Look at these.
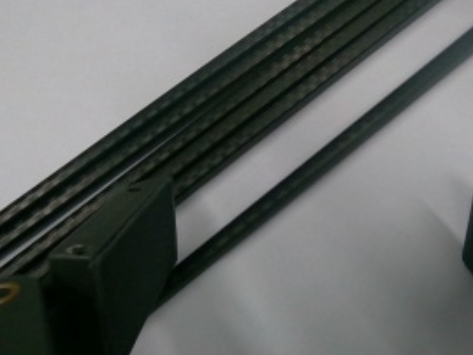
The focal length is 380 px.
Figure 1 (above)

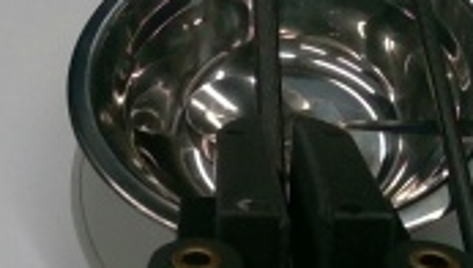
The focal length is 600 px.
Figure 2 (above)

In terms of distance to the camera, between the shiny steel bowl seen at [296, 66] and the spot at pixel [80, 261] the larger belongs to the shiny steel bowl seen at [296, 66].
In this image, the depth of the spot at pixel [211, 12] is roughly 23 centimeters.
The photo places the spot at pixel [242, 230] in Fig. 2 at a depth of 8 centimeters.
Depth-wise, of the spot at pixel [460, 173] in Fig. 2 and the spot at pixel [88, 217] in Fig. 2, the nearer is the spot at pixel [460, 173] in Fig. 2.
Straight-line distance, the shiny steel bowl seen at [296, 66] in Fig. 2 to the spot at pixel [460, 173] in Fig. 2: 10 centimeters.
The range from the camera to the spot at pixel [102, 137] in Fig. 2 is 17 centimeters.
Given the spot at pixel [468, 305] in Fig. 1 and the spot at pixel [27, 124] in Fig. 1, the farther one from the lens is the spot at pixel [27, 124] in Fig. 1.
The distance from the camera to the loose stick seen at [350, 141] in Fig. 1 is 11 centimeters.
